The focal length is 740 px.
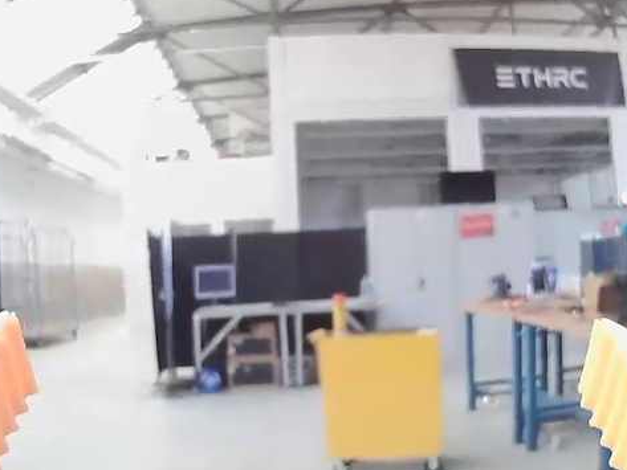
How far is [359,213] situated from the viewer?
8.069 m

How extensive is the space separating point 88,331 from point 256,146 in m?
3.599

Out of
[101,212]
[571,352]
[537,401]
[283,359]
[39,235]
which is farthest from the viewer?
[101,212]

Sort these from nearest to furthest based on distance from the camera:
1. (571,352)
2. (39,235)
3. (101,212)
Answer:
(571,352)
(39,235)
(101,212)

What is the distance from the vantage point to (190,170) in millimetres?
9136

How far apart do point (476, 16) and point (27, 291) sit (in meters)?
6.448

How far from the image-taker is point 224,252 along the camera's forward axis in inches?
324.17

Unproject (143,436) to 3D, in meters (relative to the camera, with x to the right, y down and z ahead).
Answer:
(-1.326, 1.585, 5.412)

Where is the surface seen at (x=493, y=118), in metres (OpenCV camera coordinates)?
(1.749, -1.124, 6.854)

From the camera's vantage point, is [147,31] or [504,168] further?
[504,168]

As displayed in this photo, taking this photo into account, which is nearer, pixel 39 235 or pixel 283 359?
pixel 283 359

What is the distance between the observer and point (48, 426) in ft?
18.285

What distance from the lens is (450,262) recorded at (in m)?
7.518

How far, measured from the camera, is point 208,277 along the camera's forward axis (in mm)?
8232

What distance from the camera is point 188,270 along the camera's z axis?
27.107ft

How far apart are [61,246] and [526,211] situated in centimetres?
634.1

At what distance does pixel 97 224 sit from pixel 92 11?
211.27 inches

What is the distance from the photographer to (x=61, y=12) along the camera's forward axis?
19.436 feet

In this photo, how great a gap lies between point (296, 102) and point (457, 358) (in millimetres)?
3076

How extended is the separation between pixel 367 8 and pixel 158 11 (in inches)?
77.98

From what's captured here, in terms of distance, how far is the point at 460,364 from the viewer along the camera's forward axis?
737.1 cm

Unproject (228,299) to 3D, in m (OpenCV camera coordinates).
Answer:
(-0.948, 0.728, 8.146)
